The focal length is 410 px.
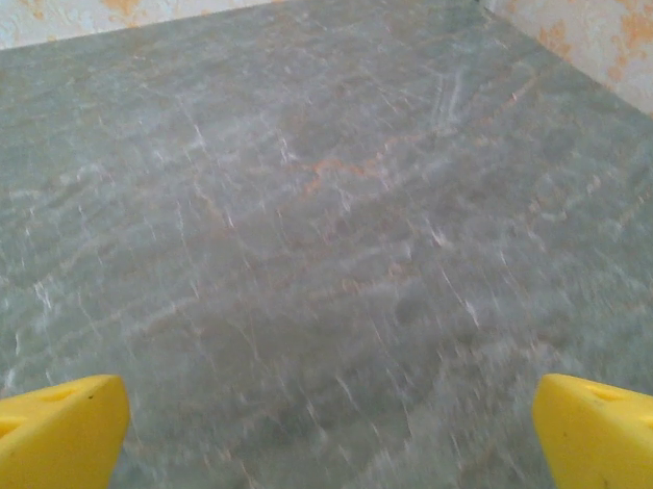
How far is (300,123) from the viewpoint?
0.27m

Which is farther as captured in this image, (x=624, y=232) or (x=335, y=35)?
(x=335, y=35)

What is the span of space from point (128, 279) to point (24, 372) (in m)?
0.05

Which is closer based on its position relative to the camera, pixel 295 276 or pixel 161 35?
pixel 295 276

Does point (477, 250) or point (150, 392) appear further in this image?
point (477, 250)

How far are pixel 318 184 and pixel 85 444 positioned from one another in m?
0.17

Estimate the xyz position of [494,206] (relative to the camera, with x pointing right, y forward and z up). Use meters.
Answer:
(0.086, 0.208, 0.020)

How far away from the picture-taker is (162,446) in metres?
0.14

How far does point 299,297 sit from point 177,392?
0.06 meters

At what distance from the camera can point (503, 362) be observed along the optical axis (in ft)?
0.51

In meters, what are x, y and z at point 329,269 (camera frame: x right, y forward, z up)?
(0.001, 0.189, -0.012)

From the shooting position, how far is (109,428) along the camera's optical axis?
87mm

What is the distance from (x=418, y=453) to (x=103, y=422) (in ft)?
0.33

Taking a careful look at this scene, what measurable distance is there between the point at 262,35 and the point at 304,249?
24.4cm

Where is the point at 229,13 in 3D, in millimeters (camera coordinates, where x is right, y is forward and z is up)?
(-94, 390, 225)

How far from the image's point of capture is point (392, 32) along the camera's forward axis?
34.3cm

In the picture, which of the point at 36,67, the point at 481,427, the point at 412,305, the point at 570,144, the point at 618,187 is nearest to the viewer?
the point at 481,427

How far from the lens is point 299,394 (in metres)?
0.15

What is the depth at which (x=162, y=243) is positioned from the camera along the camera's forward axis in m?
0.20

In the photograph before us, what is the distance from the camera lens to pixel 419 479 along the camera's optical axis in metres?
0.13

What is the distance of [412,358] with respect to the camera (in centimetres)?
15.9

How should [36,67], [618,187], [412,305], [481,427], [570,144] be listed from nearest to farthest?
[481,427], [412,305], [618,187], [570,144], [36,67]
